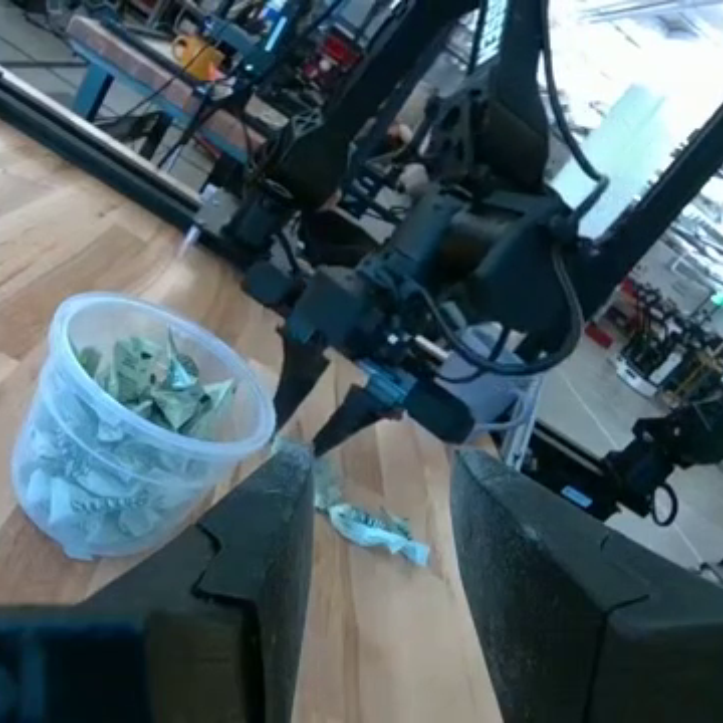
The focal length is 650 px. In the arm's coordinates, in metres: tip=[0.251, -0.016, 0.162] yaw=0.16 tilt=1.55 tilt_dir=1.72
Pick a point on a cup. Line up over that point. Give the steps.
Cup: at (137, 442)
Spot straight below the gripper: below the picture
Offset right in the picture: about -0.040 m
Offset up in the picture: about 0.125 m
Picture right, in the arm's axes = (cos(yaw), sin(yaw)) = (cos(0.16), sin(0.16)) = (0.987, 0.159)
Picture up, in the arm's axes = (-sin(yaw), cos(yaw)) = (-0.159, 0.987)
Move = offset right * picture right + offset up * picture up = -0.040 * (0.987, 0.159) + 0.125 * (-0.159, 0.987) = (-0.059, 0.117) m
Target = tip + move = (0.251, -0.016) + (-0.059, 0.117) = (0.192, 0.101) m
Distance to move = sqrt((-0.059)^2 + 0.117^2) = 0.131 m
Lined up before moving (within 0.02 m)? 0.131 >= 0.02, so no
